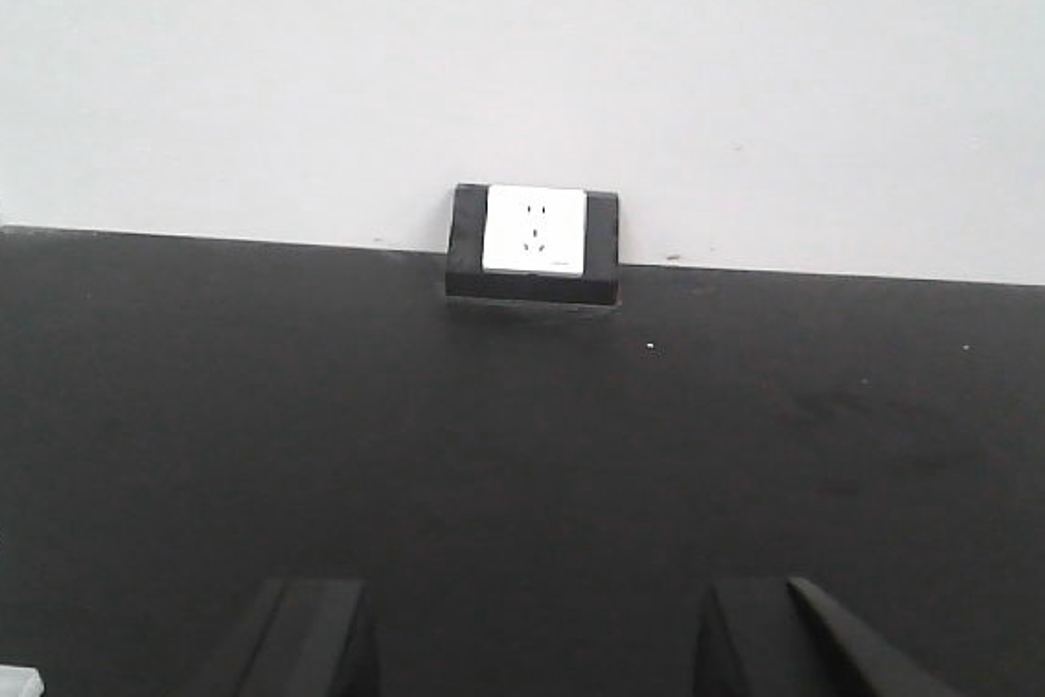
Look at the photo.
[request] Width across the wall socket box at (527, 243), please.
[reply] 14.4 centimetres.
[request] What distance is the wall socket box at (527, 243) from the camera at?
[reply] 77.3 centimetres.
